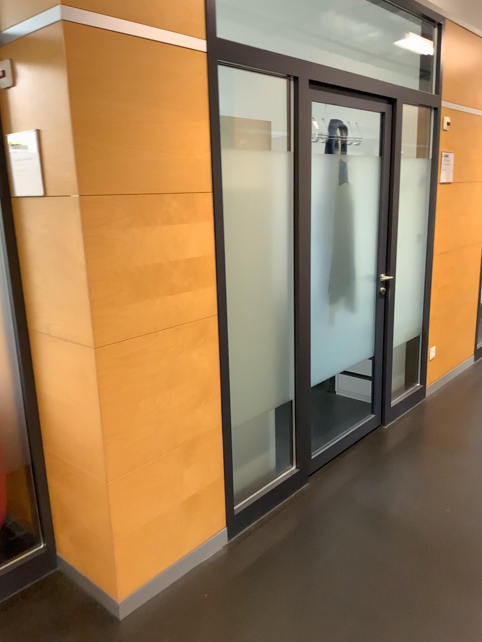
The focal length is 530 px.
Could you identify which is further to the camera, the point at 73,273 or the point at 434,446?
the point at 434,446

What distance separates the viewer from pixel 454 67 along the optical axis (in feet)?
12.2

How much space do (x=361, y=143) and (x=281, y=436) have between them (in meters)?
2.47

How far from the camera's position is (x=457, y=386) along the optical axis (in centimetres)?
426

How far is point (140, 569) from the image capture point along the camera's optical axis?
6.87 ft

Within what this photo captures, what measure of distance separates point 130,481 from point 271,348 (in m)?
0.95

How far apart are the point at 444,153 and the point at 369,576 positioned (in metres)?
2.84

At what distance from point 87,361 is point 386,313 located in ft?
7.29

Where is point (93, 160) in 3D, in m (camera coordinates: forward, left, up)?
(1.70, 0.47, 0.49)

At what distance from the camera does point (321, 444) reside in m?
3.29

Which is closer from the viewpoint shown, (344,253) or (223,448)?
(223,448)

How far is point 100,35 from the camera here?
165cm

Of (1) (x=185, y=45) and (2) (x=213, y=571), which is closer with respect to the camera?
(1) (x=185, y=45)

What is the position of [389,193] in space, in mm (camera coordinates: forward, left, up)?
(3357, -939, 761)

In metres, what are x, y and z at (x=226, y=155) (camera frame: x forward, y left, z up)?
(2.38, 0.06, 0.71)

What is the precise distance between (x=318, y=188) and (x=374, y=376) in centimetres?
132

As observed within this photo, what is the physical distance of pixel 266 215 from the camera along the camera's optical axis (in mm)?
2498

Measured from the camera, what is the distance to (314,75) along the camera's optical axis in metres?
2.54

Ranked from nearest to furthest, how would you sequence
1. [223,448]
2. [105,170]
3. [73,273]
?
[105,170]
[73,273]
[223,448]

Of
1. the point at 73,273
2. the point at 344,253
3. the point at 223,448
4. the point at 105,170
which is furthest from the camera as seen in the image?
the point at 344,253

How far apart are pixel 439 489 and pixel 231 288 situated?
61.4 inches

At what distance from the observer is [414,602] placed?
2.07 m

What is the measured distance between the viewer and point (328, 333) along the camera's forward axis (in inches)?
121
